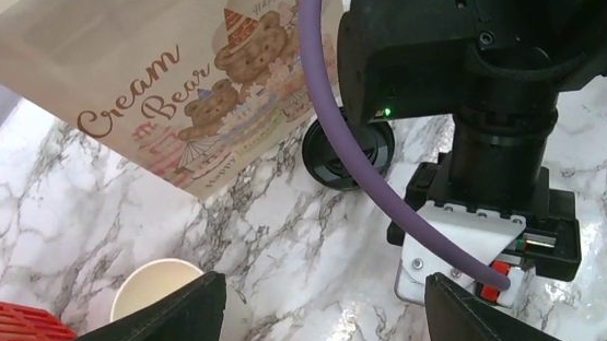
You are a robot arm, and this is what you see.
Prompt: For the cup at (158, 279), what's the left/right correction for the gripper? Reply in plain English.
Response: 14.1 cm left or so.

Prompt: What's the approach-axis offset to the black lid at (374, 137) from the fingertips? Reply in plain English.
Response: 26.9 cm along the approach axis.

Prompt: How far forward of the tool tip is the cup at (158, 279), along the tool axis? Reply in plain English.
Response: 10.6 cm from the fingertips.

